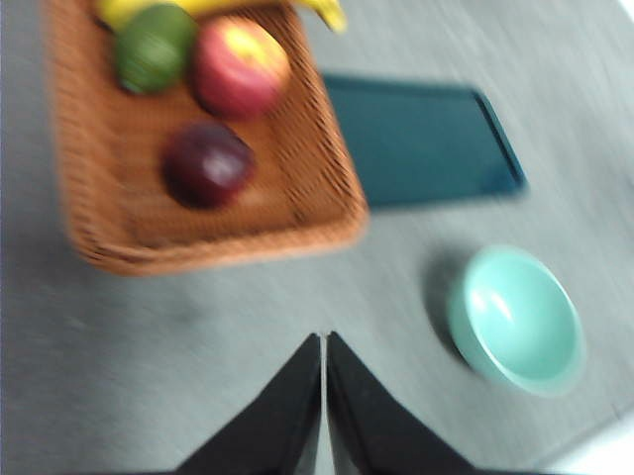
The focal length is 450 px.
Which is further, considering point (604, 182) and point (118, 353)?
point (604, 182)

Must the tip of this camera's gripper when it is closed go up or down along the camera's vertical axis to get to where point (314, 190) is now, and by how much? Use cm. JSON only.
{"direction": "up", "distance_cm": 6.8}

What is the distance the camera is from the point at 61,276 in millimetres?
296

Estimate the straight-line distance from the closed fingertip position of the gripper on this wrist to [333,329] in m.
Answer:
0.241

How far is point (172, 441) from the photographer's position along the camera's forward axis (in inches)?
11.17

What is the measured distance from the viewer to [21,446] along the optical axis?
25.1cm

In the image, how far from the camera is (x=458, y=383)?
39.0 cm

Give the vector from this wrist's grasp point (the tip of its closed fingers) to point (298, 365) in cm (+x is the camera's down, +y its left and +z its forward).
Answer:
(-0.1, 0.7, -2.2)

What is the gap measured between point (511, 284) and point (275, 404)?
39.3 centimetres

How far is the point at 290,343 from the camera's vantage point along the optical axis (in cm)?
34.1

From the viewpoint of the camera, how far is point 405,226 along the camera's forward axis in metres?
0.438

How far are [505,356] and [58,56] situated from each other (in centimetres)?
42.3

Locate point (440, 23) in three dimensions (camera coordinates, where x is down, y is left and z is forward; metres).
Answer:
(-0.294, -0.158, 0.618)

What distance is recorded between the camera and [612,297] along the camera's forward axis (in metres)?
0.524

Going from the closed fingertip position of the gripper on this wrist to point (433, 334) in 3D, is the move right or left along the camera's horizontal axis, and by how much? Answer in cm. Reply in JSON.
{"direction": "right", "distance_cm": 9.6}

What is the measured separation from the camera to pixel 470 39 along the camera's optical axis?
24.97 inches

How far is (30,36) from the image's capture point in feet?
1.174

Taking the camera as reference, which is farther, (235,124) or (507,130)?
(507,130)

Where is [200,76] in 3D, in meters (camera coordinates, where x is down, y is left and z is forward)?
(-0.123, 0.094, 0.344)

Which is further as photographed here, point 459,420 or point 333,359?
point 459,420

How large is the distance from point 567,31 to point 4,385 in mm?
911

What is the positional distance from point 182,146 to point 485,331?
0.313 meters

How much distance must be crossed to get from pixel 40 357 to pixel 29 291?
0.141 ft

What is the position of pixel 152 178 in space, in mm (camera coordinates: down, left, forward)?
(-45, 130, 341)

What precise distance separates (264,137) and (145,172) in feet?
0.353

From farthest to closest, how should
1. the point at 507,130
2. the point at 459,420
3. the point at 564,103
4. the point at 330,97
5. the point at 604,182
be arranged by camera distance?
the point at 564,103, the point at 604,182, the point at 507,130, the point at 330,97, the point at 459,420

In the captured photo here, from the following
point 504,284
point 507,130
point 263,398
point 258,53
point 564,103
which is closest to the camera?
point 263,398
